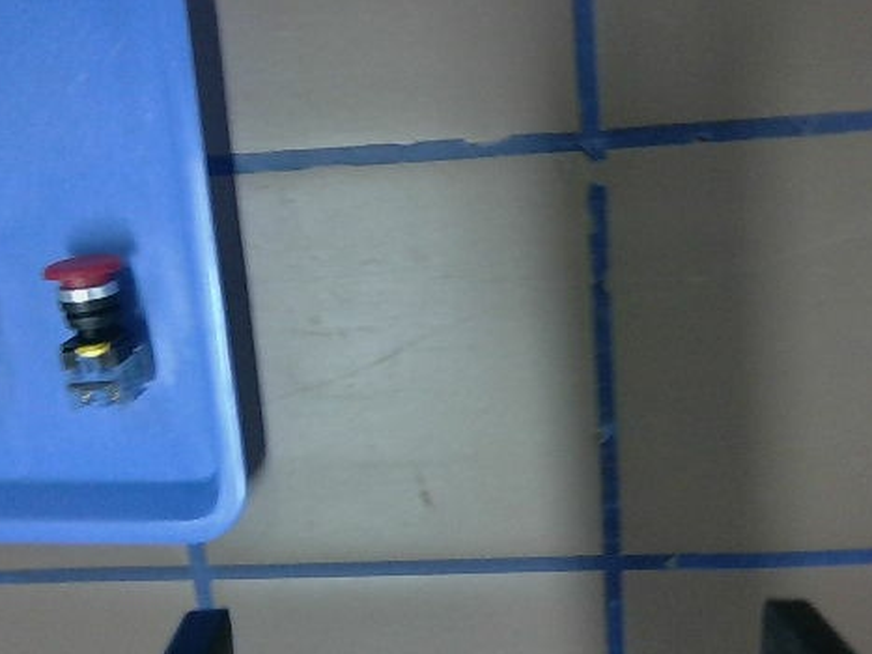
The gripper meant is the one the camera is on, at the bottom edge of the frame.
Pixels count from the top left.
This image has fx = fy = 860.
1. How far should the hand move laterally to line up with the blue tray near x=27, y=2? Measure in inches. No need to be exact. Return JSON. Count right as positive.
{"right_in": -8}
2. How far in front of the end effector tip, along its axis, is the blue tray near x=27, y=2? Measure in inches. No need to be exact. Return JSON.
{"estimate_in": 11}
